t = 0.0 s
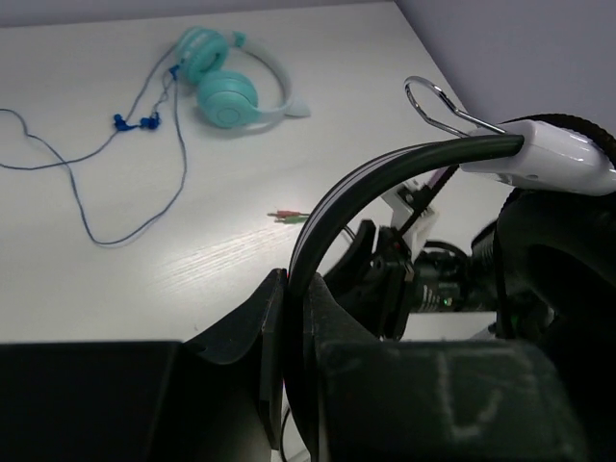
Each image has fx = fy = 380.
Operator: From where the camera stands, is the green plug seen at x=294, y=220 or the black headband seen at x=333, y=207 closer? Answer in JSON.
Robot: {"result": "black headband"}
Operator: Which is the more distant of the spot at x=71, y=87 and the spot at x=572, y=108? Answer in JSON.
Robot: {"result": "spot at x=572, y=108"}
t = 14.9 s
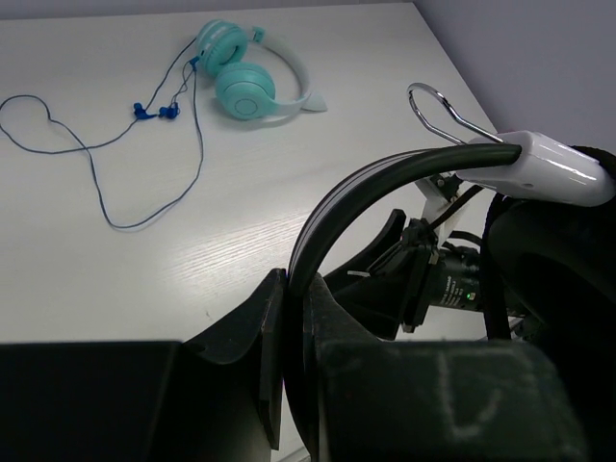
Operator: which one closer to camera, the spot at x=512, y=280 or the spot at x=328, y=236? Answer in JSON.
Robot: {"result": "spot at x=328, y=236"}
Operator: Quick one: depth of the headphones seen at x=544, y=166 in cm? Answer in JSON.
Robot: {"result_cm": 11.5}
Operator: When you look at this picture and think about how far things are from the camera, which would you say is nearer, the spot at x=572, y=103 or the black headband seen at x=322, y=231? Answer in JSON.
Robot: {"result": "black headband seen at x=322, y=231"}
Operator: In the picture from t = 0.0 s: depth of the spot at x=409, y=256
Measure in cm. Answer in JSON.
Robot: {"result_cm": 32.2}
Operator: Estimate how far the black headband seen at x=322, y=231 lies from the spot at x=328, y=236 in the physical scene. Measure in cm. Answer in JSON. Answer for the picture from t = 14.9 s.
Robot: {"result_cm": 0.2}
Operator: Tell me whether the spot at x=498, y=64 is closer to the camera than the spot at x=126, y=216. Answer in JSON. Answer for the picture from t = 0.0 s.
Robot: {"result": false}
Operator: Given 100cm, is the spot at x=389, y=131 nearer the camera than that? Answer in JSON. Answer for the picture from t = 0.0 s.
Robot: {"result": true}
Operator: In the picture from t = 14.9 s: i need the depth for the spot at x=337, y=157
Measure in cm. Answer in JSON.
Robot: {"result_cm": 62.2}
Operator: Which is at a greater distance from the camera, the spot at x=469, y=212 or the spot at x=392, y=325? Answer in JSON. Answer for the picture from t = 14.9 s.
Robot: {"result": "spot at x=469, y=212"}
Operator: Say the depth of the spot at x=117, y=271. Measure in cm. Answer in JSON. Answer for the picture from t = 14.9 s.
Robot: {"result_cm": 45.3}
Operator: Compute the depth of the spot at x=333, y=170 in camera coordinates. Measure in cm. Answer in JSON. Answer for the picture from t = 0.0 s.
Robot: {"result_cm": 62.5}
